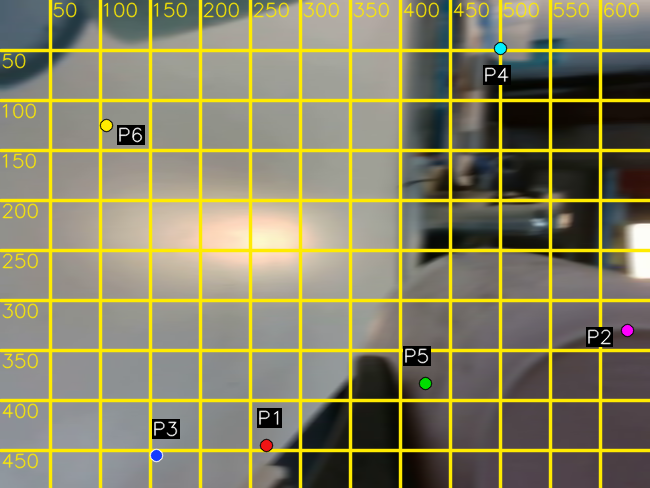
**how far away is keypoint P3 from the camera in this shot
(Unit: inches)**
14.4 in

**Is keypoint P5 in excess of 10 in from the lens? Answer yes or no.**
no

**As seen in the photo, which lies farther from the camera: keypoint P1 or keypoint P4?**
keypoint P4

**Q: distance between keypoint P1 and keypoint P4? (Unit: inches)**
25.8 in

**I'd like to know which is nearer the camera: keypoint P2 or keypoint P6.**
keypoint P2

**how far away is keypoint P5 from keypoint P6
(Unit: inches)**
10.6 in

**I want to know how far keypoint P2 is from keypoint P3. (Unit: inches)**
12.9 in

